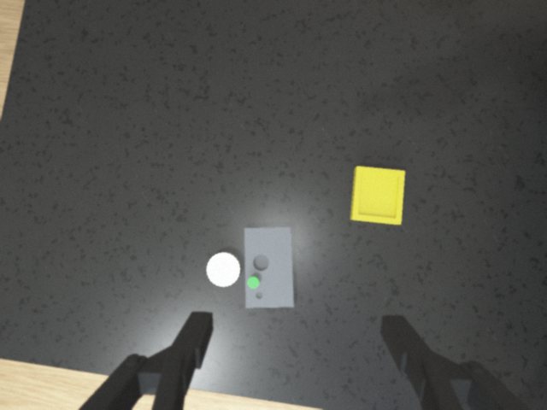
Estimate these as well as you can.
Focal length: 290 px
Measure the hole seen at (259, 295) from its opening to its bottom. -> approx. 3 mm
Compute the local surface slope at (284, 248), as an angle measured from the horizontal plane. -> approx. 0°
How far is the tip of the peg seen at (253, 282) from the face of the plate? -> approx. 10 mm
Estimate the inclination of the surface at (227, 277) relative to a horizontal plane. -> approx. 0°
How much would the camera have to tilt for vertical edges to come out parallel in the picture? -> approx. 85°
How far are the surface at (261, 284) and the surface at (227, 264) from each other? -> approx. 65 mm
